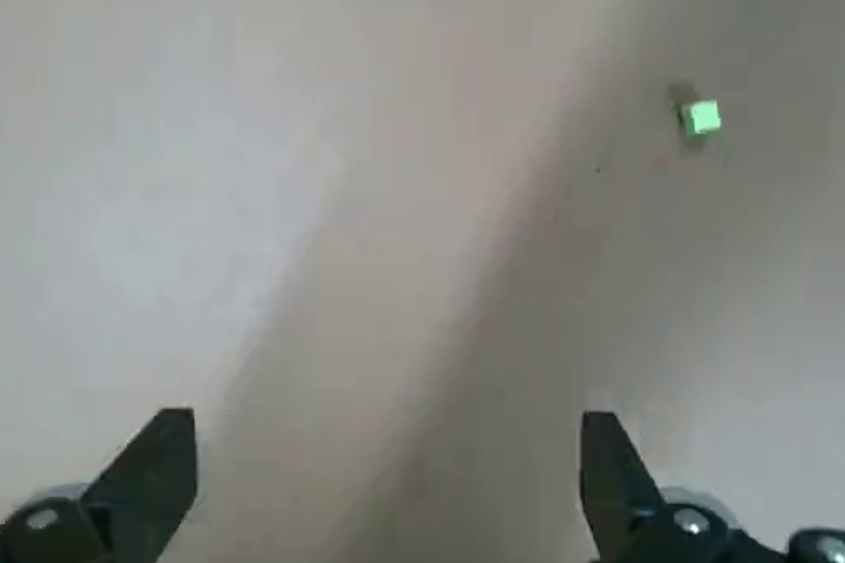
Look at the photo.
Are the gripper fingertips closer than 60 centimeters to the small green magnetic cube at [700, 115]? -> yep
